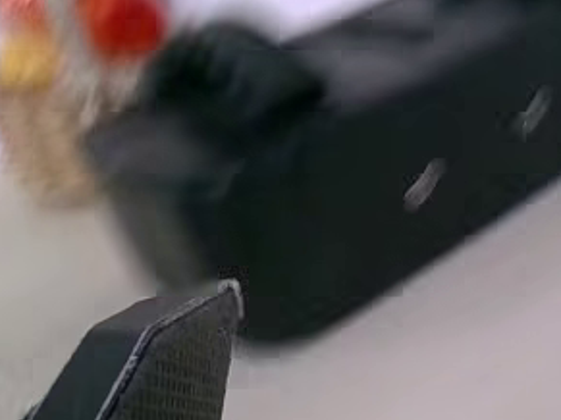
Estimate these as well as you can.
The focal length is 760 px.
[request] Find the distance between the spot at pixel (x=292, y=153) and the spot at pixel (x=270, y=122). I need it in centimetres. A rough figure will do. Write numbers in words.
[reply] three centimetres
[request] Camera-wise, the spot at pixel (x=299, y=341) or the spot at pixel (x=193, y=349), which is closer?
[reply] the spot at pixel (x=193, y=349)
[request] Which has the lower depth value, the spot at pixel (x=257, y=105) or the spot at pixel (x=27, y=128)?
[reply] the spot at pixel (x=257, y=105)
[request] In the actual world, the spot at pixel (x=257, y=105) is how far from the spot at pixel (x=51, y=411) in centimetres? A rough figure will do. Write numbers in words.
[reply] thirty-three centimetres
